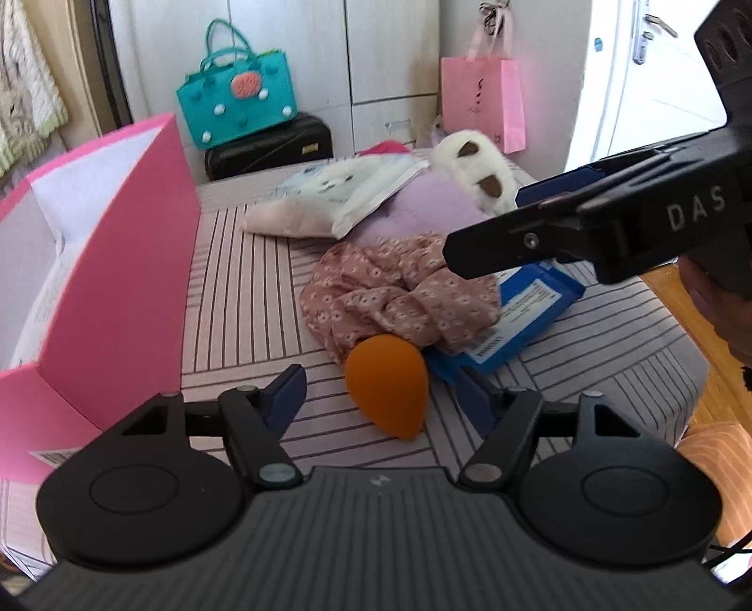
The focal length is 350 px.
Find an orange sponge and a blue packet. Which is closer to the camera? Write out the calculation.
Orange sponge: pixel (385, 370), depth ≈ 15.7 cm
Blue packet: pixel (536, 291), depth ≈ 22.0 cm
Comparison: 15.7 < 22.0
Answer: orange sponge
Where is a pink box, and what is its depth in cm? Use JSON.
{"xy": [97, 232], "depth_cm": 11.7}
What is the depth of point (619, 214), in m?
0.062
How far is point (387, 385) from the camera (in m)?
0.156
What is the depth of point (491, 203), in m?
0.257
